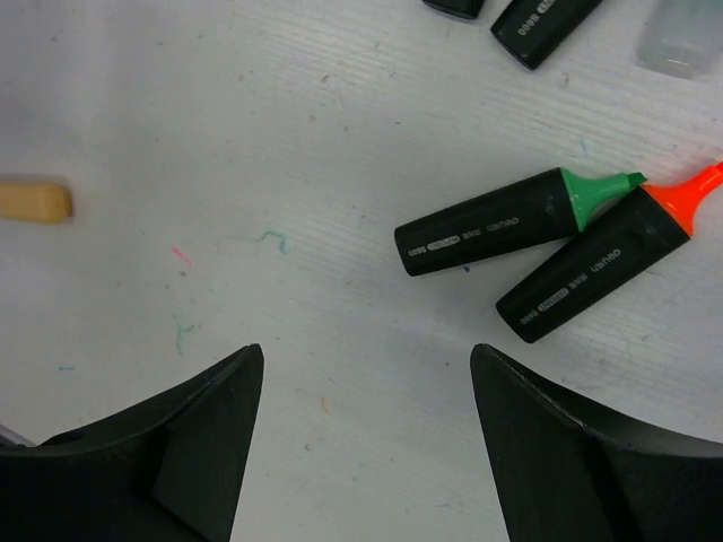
Give the lateral move that would center the gripper on the orange cap. In centimeters, please. -> right 11.4 centimetres
Forward distance along the approach axis, fingertips to the orange cap, in centimeters? -> 4.2 centimetres
